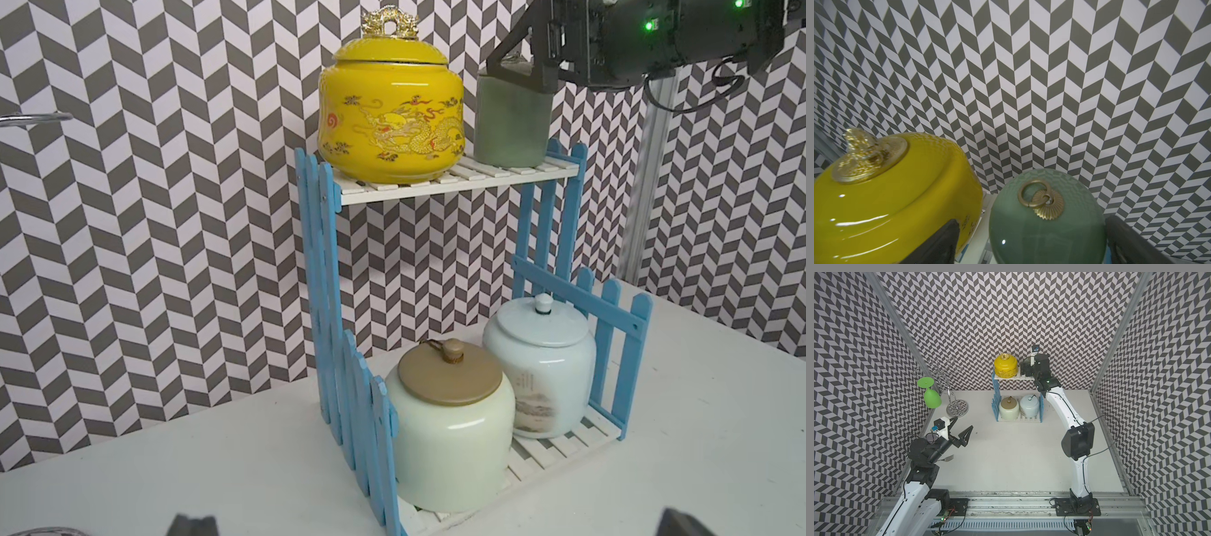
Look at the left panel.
Before the grasp: does the yellow jar @ (389,112) fit within a 8 centimeters grip aperture? Answer: No.
Can you tell me which is farther away, the shelf @ (458,180) or the yellow jar @ (389,112)? Answer: The shelf.
